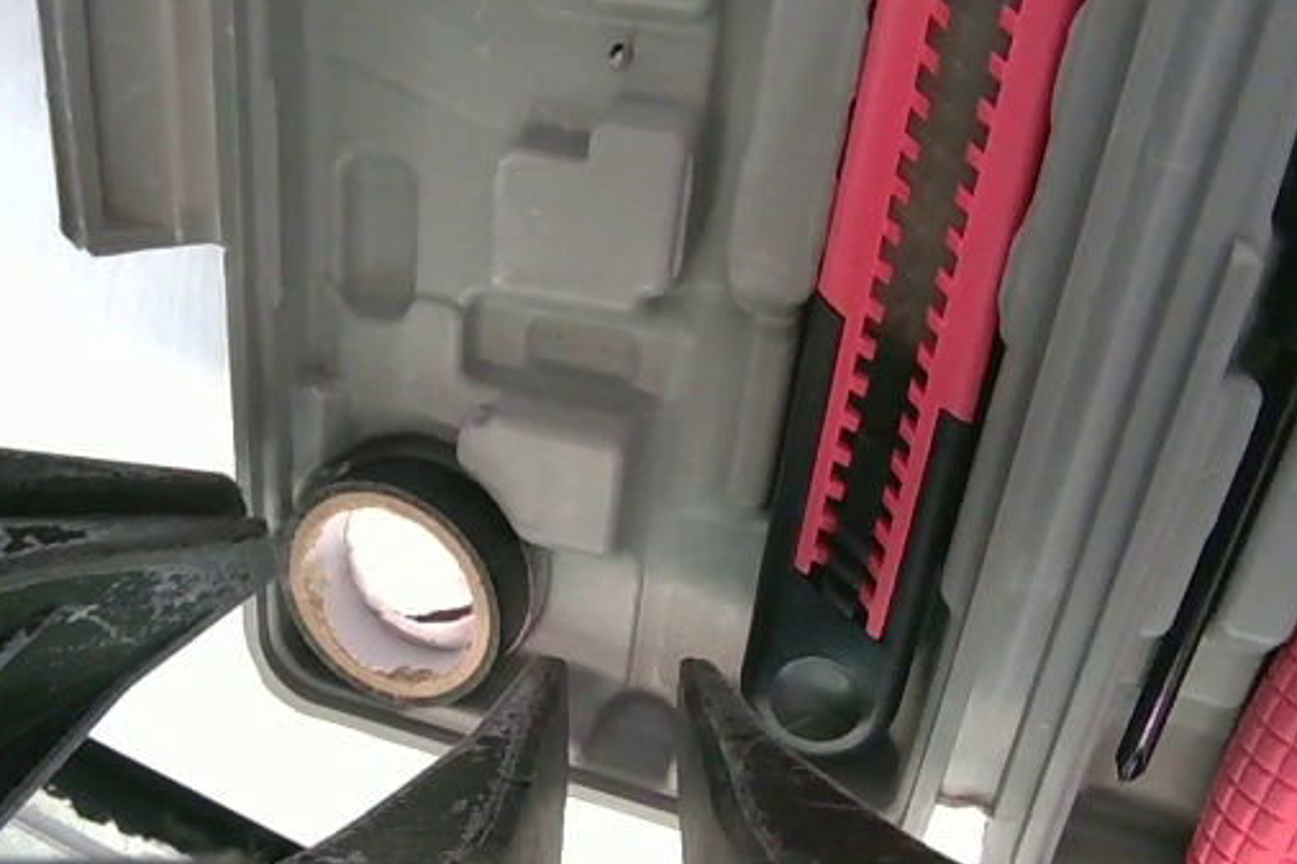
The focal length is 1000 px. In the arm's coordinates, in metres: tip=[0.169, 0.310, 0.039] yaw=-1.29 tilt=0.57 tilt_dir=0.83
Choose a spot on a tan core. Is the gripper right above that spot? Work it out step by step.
Tan core: pixel (490, 534)
Where the gripper would land: (663, 609)
Gap right in the picture ≈ -0.025 m
Gap up in the picture ≈ 0.014 m
Picture right, in the arm's axes = (cos(yaw), sin(yaw)) = (cos(-1.29), sin(-1.29)) = (0.277, -0.961)
Picture up, in the arm's axes = (-sin(yaw), cos(yaw)) = (0.961, 0.277)
Move = gap right × picture right + gap up × picture up = -0.025 × (0.277, -0.961) + 0.014 × (0.961, 0.277) = (0.007, 0.028) m
Target = tip + move = (0.169, 0.310) + (0.007, 0.028) = (0.176, 0.338) m
Length of the move = √(0.007² + 0.028²) = 0.029 m
Lined up (within 0.02 m)? 0.029 ≥ 0.02, so no
